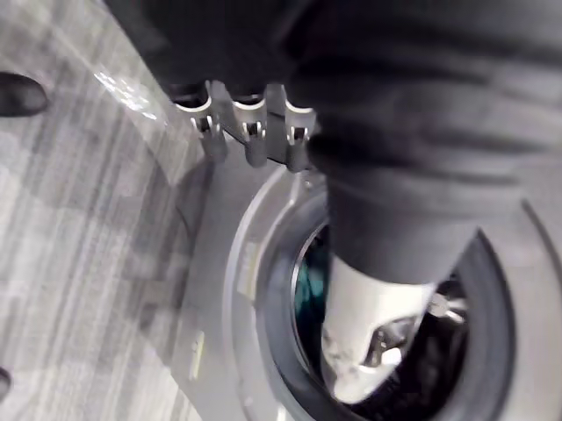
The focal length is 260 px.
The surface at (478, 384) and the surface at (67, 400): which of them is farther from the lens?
the surface at (67, 400)
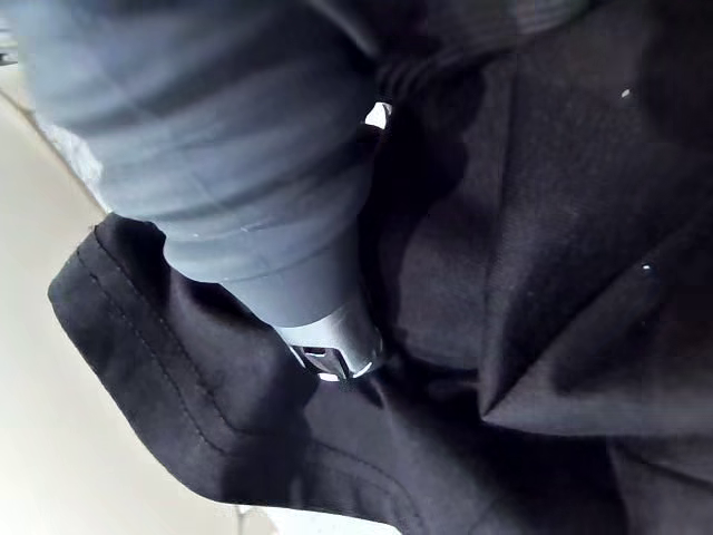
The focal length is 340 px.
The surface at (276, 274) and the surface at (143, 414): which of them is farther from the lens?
the surface at (143, 414)
